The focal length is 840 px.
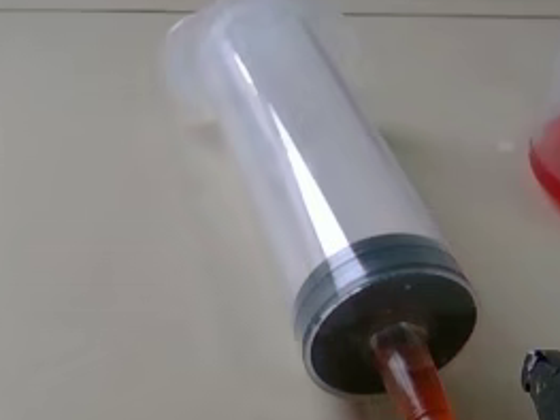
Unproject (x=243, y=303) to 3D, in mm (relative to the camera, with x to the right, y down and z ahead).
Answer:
(-9, 22, 192)

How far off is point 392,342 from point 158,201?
82 mm

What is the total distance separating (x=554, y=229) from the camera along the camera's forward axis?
0.238 meters

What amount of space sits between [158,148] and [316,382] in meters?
0.098

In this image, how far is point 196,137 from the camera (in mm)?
250

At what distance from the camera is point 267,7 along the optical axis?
25.3 cm

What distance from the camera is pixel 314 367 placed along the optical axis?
167 millimetres

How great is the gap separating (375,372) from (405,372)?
0.011 meters

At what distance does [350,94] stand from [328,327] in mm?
78

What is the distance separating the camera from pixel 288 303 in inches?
7.36

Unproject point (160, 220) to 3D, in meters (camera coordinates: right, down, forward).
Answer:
(-0.031, 0.003, 0.214)

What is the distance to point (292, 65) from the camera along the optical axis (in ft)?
0.760

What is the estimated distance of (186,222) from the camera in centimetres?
21.5

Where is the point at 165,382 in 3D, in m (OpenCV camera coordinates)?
(-0.023, 0.035, 0.168)

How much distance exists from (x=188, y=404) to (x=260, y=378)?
1.7cm

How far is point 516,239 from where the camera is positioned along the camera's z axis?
231 millimetres

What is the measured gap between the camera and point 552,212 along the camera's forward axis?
245 millimetres

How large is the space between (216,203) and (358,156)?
1.70 inches
